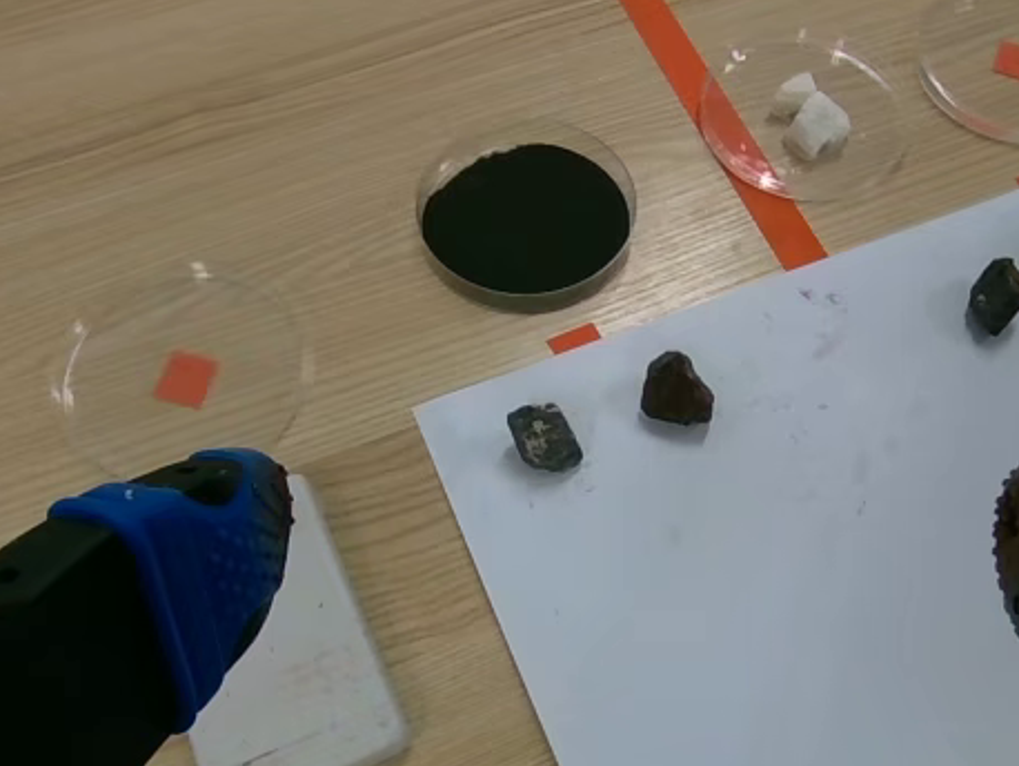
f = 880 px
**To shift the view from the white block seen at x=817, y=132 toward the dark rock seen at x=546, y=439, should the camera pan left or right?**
left

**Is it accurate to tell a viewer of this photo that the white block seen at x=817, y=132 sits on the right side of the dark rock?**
yes

